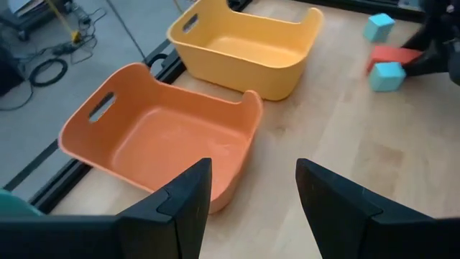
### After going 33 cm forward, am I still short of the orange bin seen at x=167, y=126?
Nope.

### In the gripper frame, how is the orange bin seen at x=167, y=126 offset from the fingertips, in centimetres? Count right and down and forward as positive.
-10.5, 5.3, 22.5

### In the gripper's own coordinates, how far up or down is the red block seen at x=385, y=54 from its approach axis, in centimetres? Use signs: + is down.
-4.7

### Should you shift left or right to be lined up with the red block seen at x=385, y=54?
right

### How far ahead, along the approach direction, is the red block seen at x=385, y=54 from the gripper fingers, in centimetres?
26.1

